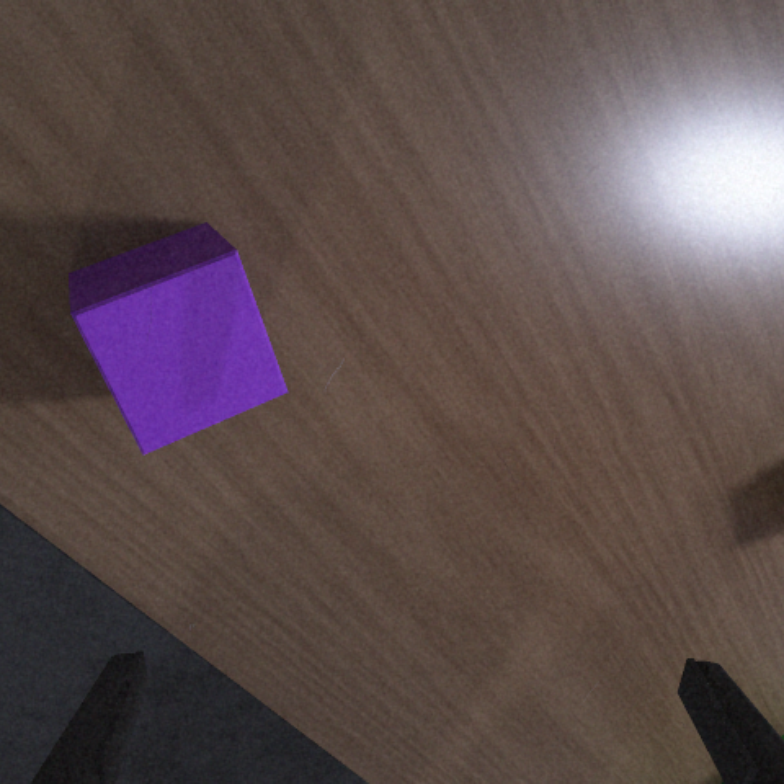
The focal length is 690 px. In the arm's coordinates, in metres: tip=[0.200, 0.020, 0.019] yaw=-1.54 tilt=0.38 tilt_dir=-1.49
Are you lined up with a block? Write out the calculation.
Block: at (175, 335)
Going straight down, the gripper lands at: (297, 480)
Gap right in the picture ~ -0.028 m
Gap up in the picture ~ 0.048 m
Picture right, in the arm's axes = (cos(yaw), sin(yaw)) = (cos(-1.54), sin(-1.54)) = (0.031, -1.000)
Picture up, in the arm's axes = (-sin(yaw), cos(yaw)) = (1.000, 0.031)
Move = gap right * picture right + gap up * picture up = -0.028 * (0.031, -1.000) + 0.048 * (1.000, 0.031) = (0.047, 0.029) m
Goal = tip + move = (0.200, 0.020) + (0.047, 0.029) = (0.247, 0.049) m
Distance to move = sqrt(0.047**2 + 0.029**2) = 0.055 m
Lined up (within 0.02 m)? 0.055 >= 0.02, so no
